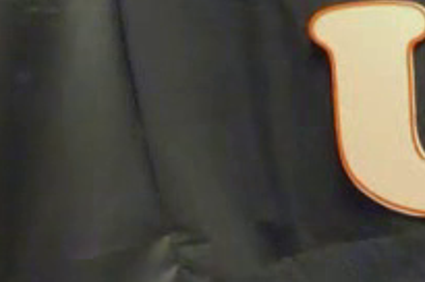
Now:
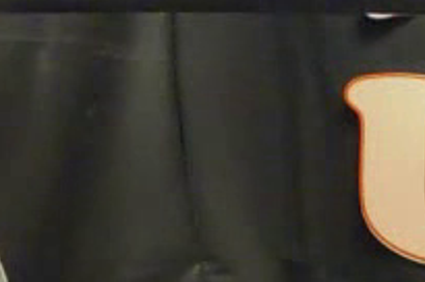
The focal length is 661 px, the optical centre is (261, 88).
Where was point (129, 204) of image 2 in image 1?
[81, 176]
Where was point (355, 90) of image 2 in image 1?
[321, 24]
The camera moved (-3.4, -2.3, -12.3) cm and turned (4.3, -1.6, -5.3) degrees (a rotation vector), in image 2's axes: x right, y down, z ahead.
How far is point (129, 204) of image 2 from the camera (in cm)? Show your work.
Match in image 1: (81, 176)
Lens distortion: too large to triangulate
Estimated depth: about 101.1 cm
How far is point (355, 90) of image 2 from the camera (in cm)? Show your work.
Match in image 1: (321, 24)
Lens distortion: too large to triangulate
Estimated depth: about 101.6 cm
